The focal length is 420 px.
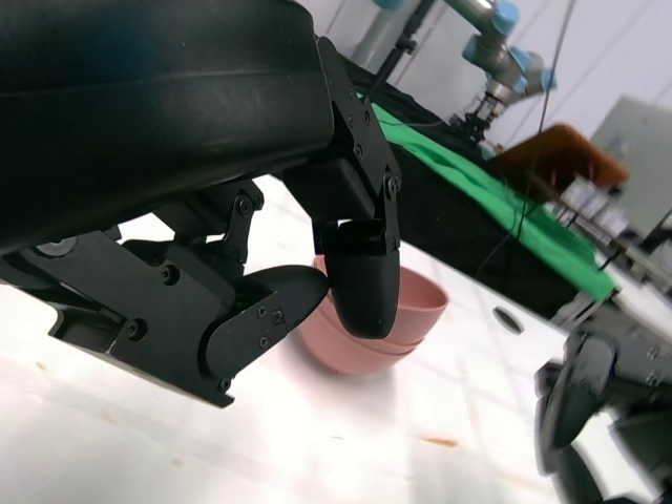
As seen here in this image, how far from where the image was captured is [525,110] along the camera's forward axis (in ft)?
6.288

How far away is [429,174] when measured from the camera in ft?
3.007

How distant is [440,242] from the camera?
3.229 feet

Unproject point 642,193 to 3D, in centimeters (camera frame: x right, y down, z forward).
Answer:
(100.3, -19.5, 137.5)

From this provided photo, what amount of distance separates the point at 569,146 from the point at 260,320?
1.184 metres

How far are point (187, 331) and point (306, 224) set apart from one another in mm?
483

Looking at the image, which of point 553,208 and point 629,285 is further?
point 629,285

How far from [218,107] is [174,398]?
0.247 m

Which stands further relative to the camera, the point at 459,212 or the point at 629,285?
the point at 629,285

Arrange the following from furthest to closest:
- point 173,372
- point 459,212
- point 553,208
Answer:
point 553,208 > point 459,212 > point 173,372

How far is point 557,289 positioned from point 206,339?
3.620 feet

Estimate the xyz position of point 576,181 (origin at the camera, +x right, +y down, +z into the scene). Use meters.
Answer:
(0.577, -0.174, 1.012)

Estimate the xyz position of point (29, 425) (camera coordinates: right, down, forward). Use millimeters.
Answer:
(-160, 89, 212)

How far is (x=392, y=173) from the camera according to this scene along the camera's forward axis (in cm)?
14.0

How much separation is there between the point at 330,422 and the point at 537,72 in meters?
1.443

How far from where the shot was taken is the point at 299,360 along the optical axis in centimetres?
35.4

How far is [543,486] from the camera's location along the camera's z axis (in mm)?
395

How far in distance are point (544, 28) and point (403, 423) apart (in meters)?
2.192

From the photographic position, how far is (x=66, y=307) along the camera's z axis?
0.077 m

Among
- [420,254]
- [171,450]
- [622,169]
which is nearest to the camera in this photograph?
[171,450]

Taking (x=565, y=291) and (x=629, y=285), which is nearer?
(x=565, y=291)

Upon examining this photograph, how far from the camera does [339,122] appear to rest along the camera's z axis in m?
0.113

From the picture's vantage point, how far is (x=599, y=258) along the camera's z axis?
1.154m
